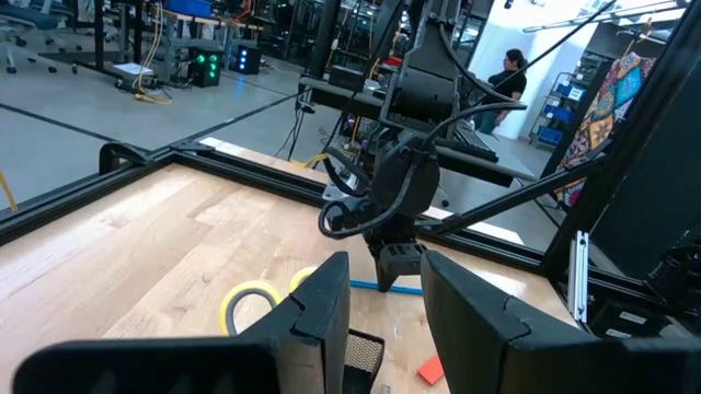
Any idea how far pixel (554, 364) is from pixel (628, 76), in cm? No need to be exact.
431 cm
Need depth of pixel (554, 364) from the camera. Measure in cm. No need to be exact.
5 cm
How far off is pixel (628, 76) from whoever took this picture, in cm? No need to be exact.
330 cm
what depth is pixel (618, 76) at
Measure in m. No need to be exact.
3.41 m
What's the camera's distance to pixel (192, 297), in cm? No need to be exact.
38 cm
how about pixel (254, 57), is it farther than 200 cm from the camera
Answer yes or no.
yes
